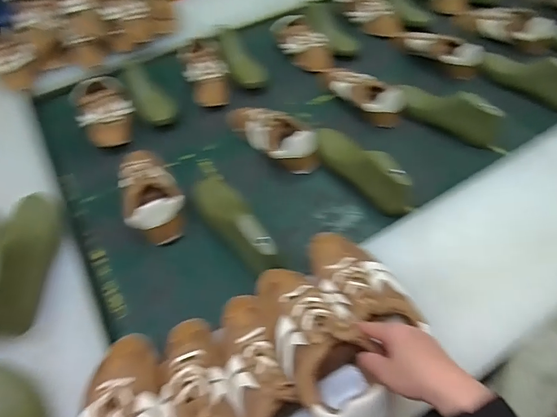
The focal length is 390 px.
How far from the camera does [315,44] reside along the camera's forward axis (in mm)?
1055

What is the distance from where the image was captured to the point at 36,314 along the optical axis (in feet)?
1.987

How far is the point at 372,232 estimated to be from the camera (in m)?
0.686

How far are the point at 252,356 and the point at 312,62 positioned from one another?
813 millimetres

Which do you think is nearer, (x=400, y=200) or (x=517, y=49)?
(x=400, y=200)

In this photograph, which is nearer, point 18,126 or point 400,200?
point 400,200

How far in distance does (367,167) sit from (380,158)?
1.07 inches

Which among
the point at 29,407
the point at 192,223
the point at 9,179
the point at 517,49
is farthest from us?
the point at 517,49

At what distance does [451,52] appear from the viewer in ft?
3.212

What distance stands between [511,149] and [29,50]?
1.208m

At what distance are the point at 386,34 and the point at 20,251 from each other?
3.457 feet

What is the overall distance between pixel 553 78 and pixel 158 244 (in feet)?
3.038

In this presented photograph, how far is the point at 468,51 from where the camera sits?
965 millimetres

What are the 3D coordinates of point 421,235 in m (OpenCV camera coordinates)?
(0.246, 0.046, 0.662)

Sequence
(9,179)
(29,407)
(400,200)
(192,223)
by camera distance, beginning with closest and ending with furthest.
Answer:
(29,407) < (400,200) < (192,223) < (9,179)

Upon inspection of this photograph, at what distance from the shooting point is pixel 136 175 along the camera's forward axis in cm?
75.2

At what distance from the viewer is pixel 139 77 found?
0.980 meters

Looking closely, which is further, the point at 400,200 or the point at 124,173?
the point at 124,173

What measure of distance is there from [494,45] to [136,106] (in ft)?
3.284

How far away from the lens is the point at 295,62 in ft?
3.465

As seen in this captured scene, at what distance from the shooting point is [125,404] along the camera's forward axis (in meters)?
0.469

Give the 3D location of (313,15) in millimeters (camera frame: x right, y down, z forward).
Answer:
(104, -572, 1142)

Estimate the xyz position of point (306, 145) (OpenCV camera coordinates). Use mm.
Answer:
(57, -127, 781)
